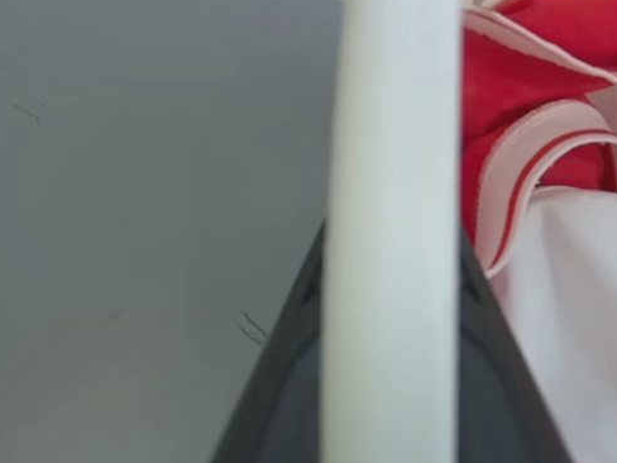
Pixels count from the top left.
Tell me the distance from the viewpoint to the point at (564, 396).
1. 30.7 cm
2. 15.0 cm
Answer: 2
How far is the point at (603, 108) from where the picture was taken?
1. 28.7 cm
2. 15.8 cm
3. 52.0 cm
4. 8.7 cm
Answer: 2
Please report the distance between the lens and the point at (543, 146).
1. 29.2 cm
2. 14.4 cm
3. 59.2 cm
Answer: 2
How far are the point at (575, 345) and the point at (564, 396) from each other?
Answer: 1.3 cm
